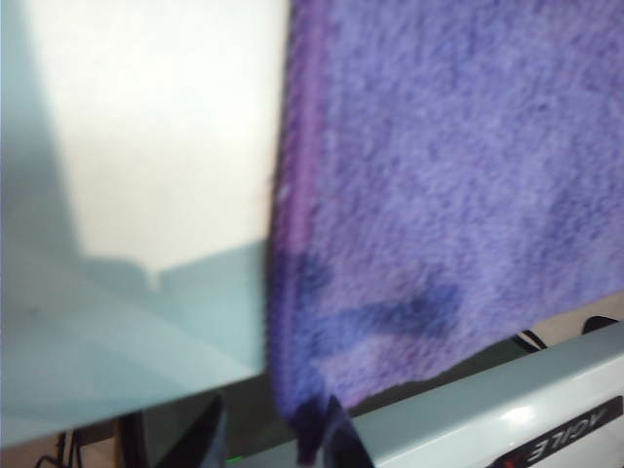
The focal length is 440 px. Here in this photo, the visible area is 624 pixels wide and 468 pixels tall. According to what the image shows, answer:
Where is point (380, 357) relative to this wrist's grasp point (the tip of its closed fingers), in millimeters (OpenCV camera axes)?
(23, -9, 9)

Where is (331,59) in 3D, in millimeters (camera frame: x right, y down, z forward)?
(1, -25, 62)

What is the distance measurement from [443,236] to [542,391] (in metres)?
0.17

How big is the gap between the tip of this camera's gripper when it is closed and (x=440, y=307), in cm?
4.3

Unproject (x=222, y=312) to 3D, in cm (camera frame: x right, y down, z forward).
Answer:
(-1.7, 1.4, 7.7)

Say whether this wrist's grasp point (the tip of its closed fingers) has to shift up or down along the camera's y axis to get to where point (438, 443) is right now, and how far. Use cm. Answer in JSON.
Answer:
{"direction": "down", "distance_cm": 4.8}

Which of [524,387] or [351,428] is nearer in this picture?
[351,428]

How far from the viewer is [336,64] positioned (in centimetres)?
6.3

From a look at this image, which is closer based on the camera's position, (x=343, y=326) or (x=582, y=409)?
(x=343, y=326)

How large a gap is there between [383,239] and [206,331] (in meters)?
0.04

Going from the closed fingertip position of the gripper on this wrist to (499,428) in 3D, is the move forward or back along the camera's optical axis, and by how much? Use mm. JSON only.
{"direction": "forward", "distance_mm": 106}

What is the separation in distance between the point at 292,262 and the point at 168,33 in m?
0.04

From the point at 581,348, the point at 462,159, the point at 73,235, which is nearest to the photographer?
the point at 73,235

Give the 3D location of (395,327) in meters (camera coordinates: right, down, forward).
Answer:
(0.017, 0.021, 0.100)

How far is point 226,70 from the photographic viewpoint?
0.06 metres

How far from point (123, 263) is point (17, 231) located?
0.045 ft

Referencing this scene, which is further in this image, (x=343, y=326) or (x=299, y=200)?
(x=343, y=326)

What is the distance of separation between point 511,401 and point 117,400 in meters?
0.19

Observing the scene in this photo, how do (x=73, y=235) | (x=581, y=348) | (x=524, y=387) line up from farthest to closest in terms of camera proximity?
(x=581, y=348) → (x=524, y=387) → (x=73, y=235)

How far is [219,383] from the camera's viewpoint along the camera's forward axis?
0.283ft

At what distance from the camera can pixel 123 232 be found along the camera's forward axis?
62 mm

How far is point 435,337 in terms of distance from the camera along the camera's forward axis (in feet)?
0.35

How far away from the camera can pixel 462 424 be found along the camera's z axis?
7.55 inches

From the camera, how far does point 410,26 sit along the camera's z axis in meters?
0.07

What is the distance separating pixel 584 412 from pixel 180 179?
25.5 centimetres

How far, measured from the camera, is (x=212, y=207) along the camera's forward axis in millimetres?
66

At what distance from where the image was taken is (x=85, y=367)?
70 millimetres
